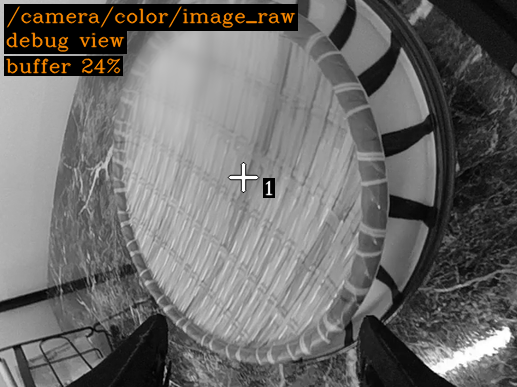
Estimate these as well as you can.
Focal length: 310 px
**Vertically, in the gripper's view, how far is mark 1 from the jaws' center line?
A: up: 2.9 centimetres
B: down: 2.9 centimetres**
A: up: 2.9 centimetres

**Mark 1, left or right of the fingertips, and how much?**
Left: 0.9 centimetres.

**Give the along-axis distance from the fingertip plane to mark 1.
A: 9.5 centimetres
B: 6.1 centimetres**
B: 6.1 centimetres

